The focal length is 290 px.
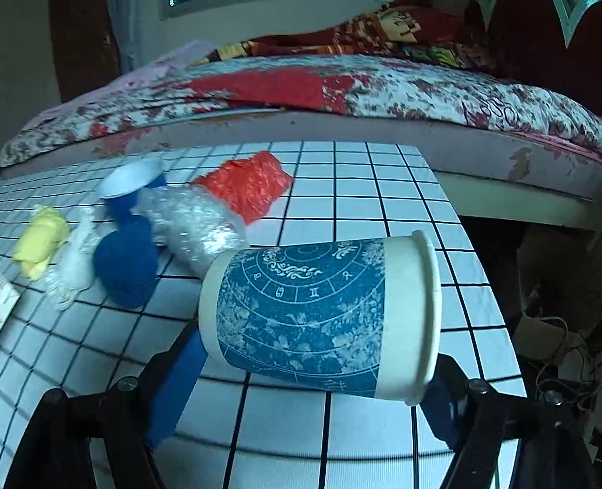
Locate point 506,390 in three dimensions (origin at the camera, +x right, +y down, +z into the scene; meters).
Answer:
(0.120, 0.085, 0.121)

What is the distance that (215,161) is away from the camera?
0.375 metres

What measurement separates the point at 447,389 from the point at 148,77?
111.8 centimetres

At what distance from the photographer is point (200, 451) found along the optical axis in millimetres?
114

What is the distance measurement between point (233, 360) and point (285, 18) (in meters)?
1.957

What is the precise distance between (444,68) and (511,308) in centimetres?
85.3

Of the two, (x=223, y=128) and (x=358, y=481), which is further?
(x=223, y=128)

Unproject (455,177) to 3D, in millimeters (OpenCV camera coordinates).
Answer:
(294, -129, 485)

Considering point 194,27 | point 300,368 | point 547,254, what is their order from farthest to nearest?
point 194,27 > point 547,254 > point 300,368

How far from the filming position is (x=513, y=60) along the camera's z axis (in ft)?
2.639

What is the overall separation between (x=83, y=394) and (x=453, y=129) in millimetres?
580

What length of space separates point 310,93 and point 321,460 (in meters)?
0.477

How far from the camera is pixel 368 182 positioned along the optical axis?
0.304 metres

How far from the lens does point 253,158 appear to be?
26.5 cm

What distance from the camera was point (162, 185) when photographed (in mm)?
260

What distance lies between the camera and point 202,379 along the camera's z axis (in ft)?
0.486

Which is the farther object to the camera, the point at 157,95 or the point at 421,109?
the point at 157,95

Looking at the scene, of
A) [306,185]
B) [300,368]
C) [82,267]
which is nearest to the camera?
[300,368]

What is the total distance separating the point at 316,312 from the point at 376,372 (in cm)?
2.7

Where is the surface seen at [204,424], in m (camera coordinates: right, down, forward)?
(-0.051, 0.096, 0.126)

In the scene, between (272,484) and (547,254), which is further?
(547,254)

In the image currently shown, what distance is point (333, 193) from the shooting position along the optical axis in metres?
0.291

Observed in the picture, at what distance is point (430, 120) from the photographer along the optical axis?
1.365 feet
